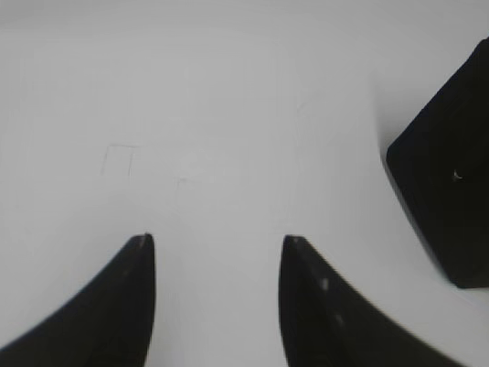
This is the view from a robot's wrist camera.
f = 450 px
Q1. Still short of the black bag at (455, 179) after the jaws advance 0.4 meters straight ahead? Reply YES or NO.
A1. NO

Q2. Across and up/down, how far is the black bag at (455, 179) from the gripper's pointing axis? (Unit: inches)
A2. right 6.5 inches and down 2.2 inches

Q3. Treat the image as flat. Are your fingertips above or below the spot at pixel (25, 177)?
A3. below

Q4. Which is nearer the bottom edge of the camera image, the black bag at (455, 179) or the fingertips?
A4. the fingertips

